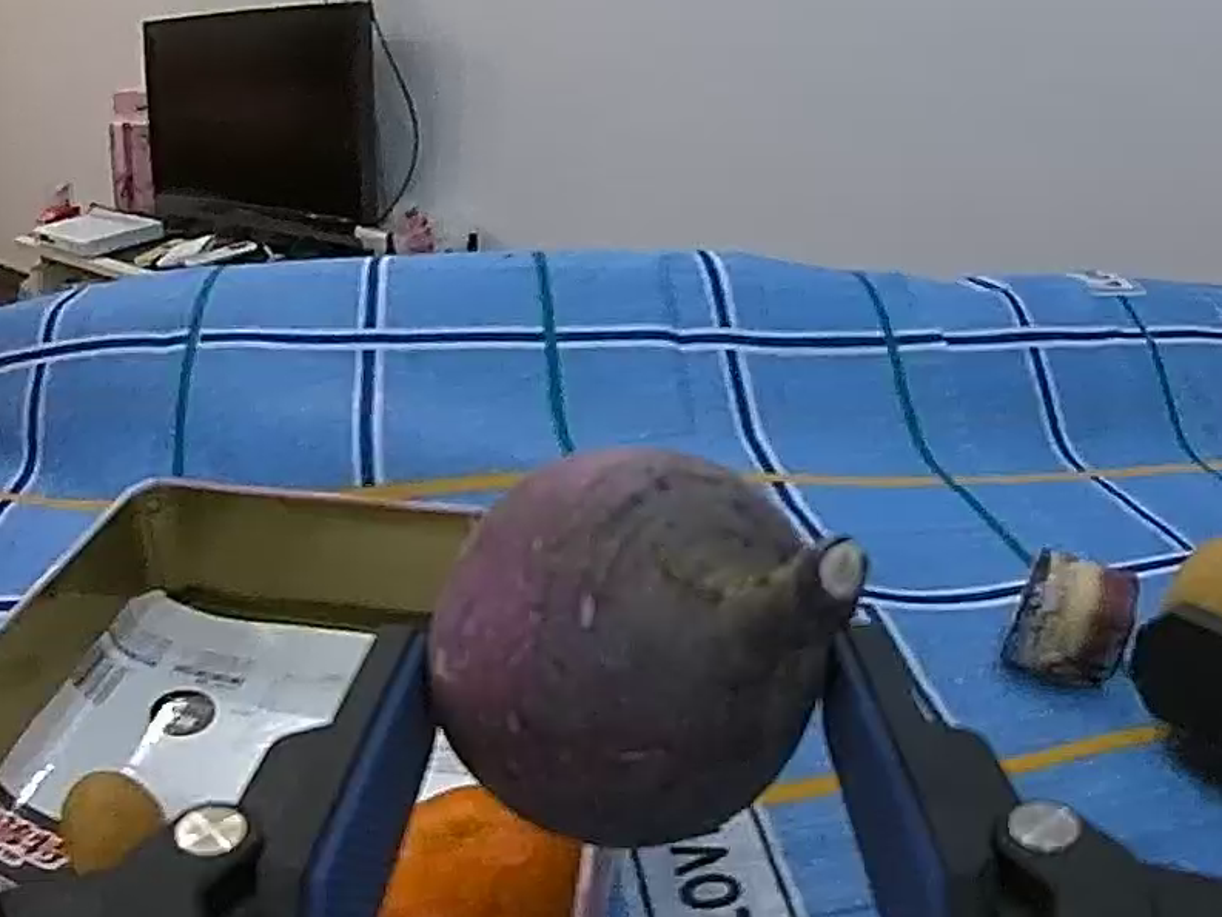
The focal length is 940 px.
How wide is the large purple fruit located at (634, 623) from the gripper's point of view? Tell me briefly.
Approximately 0.044 metres.
how far away is the large purple fruit located at (634, 623) from the camera in this shot
Tell me briefly.
0.097 metres, roughly.
